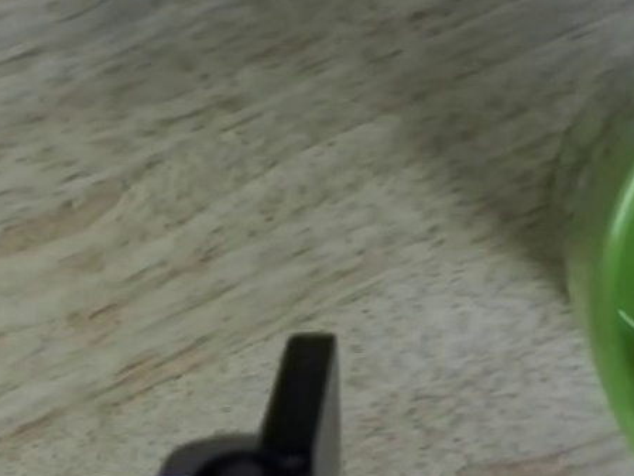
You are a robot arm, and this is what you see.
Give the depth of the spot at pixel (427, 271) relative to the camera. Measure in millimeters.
~255mm.
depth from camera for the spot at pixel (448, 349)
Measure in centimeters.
~25.7cm.
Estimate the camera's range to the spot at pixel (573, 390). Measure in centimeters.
~25.5cm.
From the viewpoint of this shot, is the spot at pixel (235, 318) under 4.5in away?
No.
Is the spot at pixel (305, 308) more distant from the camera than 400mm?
No.
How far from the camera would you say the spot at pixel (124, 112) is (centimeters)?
~25.9cm.
